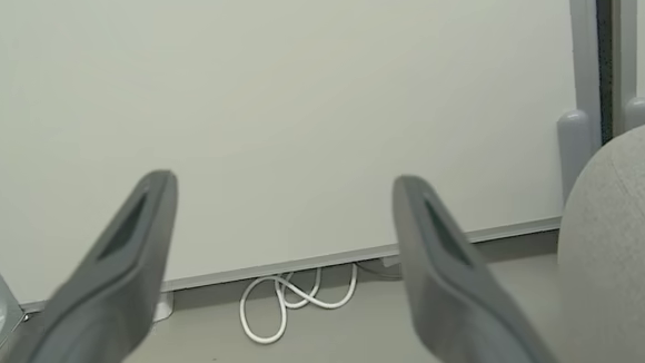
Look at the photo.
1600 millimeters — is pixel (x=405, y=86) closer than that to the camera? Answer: yes
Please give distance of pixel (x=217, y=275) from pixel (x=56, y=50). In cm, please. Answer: 42.5
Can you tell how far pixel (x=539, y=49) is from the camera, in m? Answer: 0.695
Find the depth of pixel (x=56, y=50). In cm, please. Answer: 72.0
